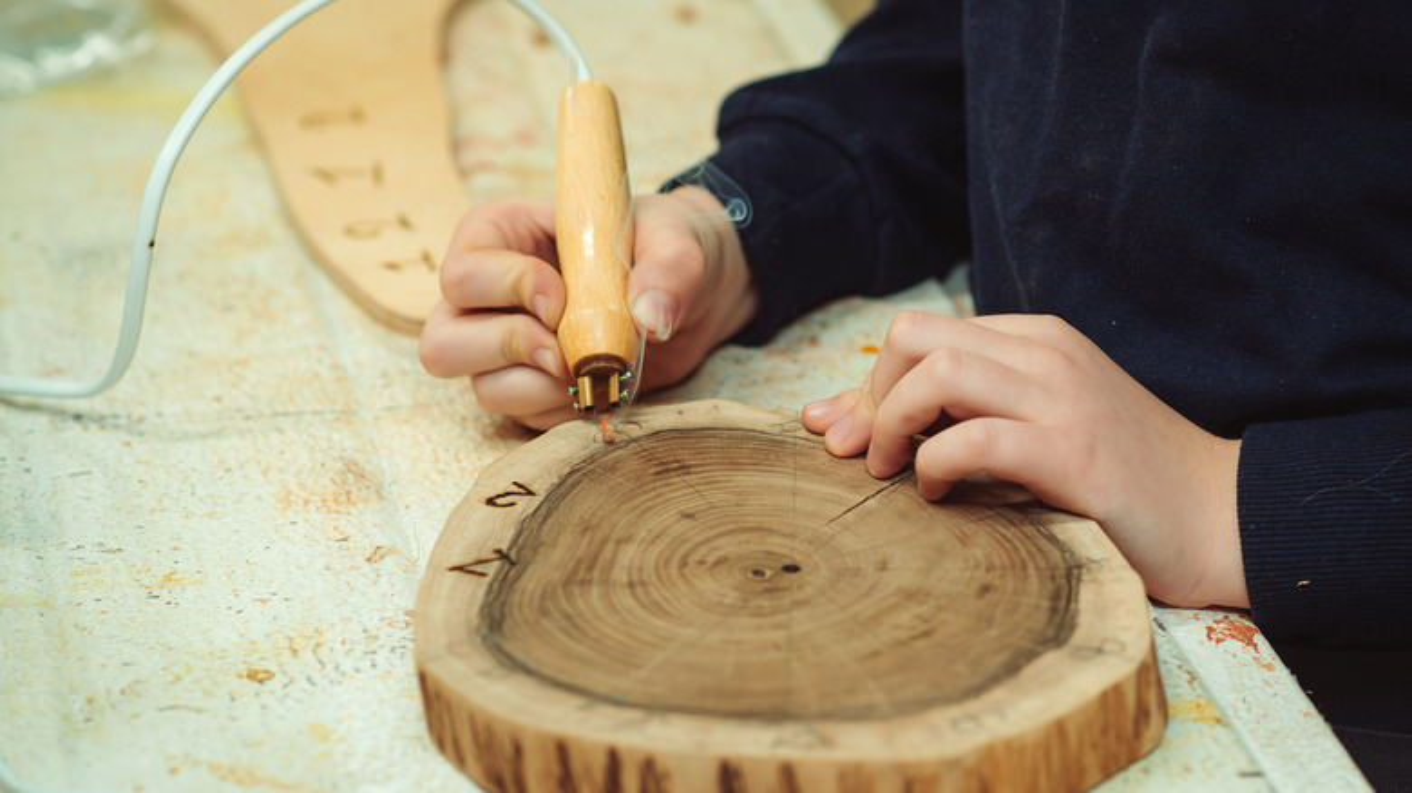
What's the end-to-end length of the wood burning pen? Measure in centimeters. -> Maybe 13.0cm.
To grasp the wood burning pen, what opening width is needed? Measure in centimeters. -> My estimate is 2.7cm.
